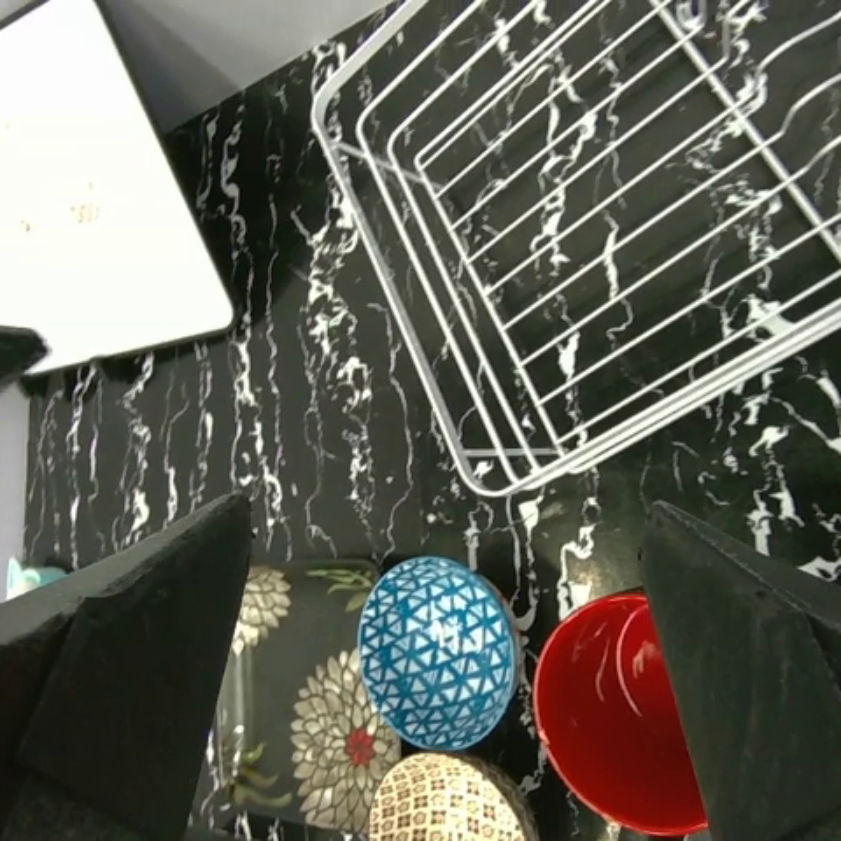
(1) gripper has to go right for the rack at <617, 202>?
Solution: Yes.
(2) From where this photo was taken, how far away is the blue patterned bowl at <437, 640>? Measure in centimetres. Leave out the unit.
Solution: 44.6
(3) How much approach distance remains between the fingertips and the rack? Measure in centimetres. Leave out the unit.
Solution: 32.7
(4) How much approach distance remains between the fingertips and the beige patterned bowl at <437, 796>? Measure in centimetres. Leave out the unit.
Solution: 1.3
